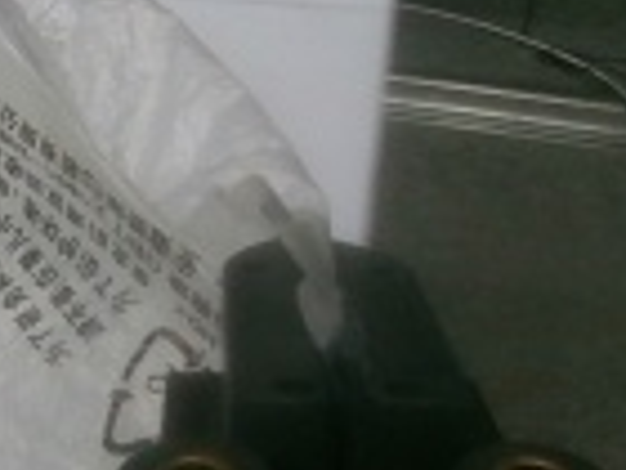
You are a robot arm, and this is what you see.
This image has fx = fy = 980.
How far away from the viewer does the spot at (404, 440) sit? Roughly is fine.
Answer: 8 cm
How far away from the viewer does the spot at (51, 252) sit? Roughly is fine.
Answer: 16 cm
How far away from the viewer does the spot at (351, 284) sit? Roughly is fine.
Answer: 11 cm
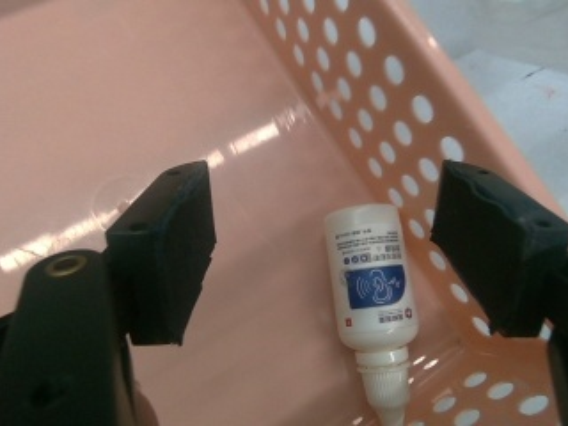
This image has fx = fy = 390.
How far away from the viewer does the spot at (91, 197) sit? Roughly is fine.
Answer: 17 cm
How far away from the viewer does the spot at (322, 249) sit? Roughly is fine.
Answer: 17 cm
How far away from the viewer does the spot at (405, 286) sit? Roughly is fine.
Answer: 14 cm
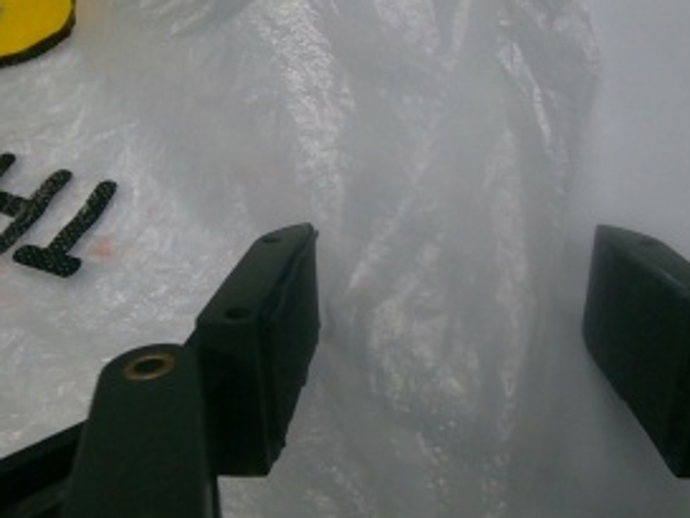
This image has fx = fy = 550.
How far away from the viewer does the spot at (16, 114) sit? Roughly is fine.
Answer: 17 cm
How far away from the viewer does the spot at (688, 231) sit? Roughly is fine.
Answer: 13 cm
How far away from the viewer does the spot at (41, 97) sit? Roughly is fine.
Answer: 17 cm
